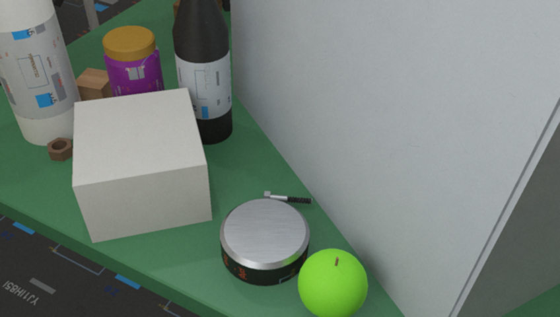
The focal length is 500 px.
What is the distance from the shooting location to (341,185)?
0.48 metres

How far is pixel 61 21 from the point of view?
242.8 centimetres

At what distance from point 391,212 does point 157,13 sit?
60.1 cm

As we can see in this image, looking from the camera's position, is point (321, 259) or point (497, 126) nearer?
point (497, 126)

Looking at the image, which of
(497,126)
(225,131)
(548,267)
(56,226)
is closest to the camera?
(497,126)

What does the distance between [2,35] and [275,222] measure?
32.9 cm

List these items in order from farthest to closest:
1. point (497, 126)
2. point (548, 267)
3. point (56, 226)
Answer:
point (56, 226) > point (548, 267) > point (497, 126)

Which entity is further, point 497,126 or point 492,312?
point 492,312

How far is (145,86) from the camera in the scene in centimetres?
55.6

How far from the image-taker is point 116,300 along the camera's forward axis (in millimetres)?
1338

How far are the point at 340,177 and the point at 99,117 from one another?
0.822 feet

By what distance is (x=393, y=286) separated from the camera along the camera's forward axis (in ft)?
1.48

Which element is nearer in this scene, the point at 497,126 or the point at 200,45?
the point at 497,126

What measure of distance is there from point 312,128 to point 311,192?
84 millimetres

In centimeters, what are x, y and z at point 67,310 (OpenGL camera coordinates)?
(-55.6, -39.9, -131.0)

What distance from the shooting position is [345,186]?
1.561ft

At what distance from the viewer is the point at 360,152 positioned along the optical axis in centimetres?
43.0

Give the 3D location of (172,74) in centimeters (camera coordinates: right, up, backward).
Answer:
(-15.4, 12.1, -71.6)

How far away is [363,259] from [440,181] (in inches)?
6.52

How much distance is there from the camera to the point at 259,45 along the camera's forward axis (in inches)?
21.92

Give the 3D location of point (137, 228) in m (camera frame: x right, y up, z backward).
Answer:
(-0.142, -0.070, -0.498)

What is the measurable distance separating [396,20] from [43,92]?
40.0cm

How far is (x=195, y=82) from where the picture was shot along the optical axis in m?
0.55
